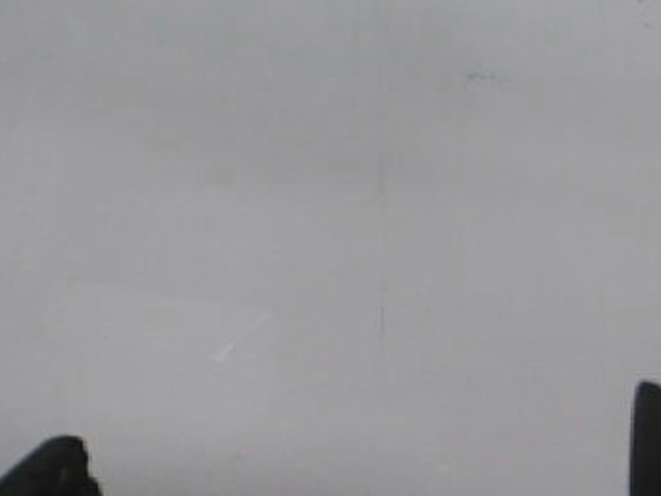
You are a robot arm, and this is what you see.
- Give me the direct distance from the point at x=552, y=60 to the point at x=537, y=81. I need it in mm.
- 8 mm
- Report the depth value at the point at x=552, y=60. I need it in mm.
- 299 mm
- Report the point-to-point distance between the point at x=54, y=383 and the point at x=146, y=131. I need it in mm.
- 114 mm
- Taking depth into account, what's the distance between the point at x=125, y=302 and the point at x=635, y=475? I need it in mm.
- 264 mm
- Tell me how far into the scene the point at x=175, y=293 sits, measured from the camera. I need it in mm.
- 349 mm
